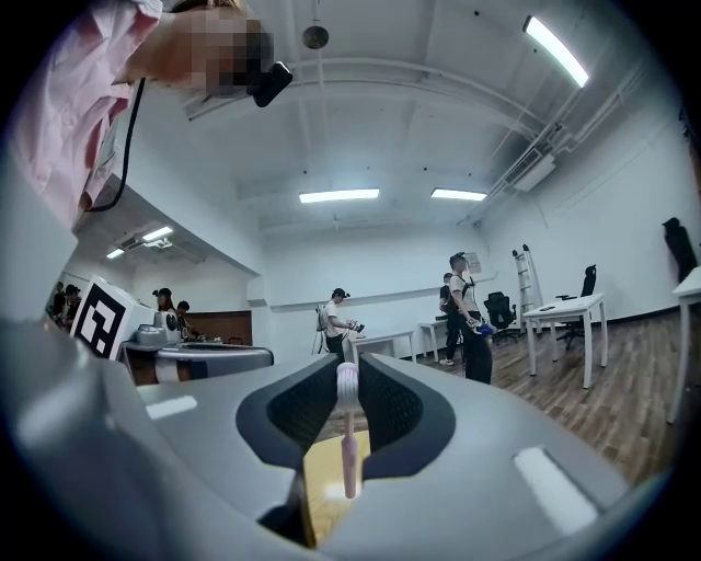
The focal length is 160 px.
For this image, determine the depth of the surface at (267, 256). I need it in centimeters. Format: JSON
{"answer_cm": 345.0}
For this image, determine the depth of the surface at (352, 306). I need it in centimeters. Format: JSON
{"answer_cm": 334.7}
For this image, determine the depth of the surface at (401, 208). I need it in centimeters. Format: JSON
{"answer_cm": 354.0}
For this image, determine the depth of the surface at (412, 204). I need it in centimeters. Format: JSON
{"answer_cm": 341.3}
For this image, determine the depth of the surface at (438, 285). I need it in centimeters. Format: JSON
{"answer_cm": 348.1}
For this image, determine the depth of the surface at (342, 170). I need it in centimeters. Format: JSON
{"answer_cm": 247.3}
